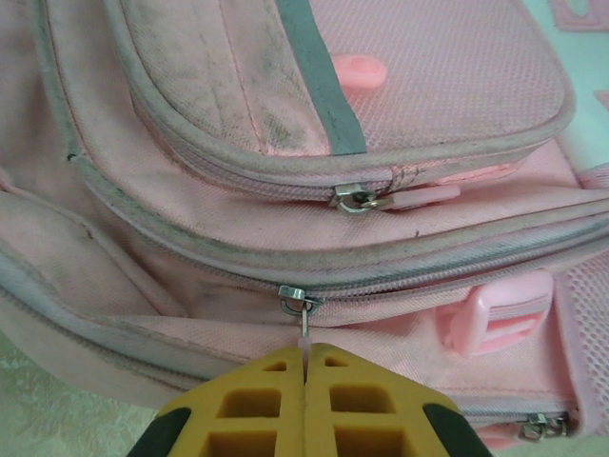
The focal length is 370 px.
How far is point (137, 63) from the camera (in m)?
0.103
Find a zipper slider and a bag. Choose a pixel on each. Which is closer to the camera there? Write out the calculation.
Zipper slider: pixel (540, 427), depth ≈ 15.1 cm
Bag: pixel (231, 162), depth ≈ 9.7 cm
Comparison: 9.7 < 15.1
Closer: bag
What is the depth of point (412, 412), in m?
0.061
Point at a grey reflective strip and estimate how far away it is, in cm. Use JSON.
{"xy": [341, 124], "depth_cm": 10.3}
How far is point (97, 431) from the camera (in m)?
0.154
